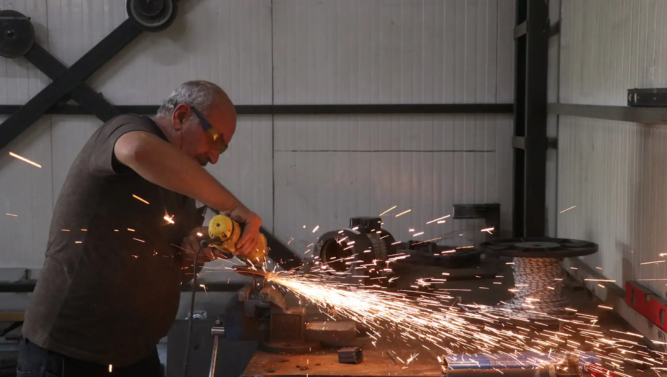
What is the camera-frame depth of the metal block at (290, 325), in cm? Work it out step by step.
Edges: (270, 323), (305, 323)
Actual size across the line of sight ≈ 13.9 cm
Size in the image = 305 - 270 = 35 px
Focal length ≈ 640 px
Distance = focal length × actual size / size in the image = 640 × 13.9 / 35 = 254.2 cm
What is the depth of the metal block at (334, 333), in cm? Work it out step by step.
Edges: (305, 333), (356, 334)
Actual size across the line of sight ≈ 19.5 cm
Size in the image = √((356 - 305)² + (334 - 333)²) = 51 px
Distance = focal length × actual size / size in the image = 640 × 19.5 / 51 = 244.7 cm
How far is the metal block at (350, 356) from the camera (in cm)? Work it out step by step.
Edges: (337, 355), (363, 355)
Actual size across the line of sight ≈ 9.0 cm
Size in the image = 363 - 337 = 26 px
Distance = focal length × actual size / size in the image = 640 × 9.0 / 26 = 221.5 cm
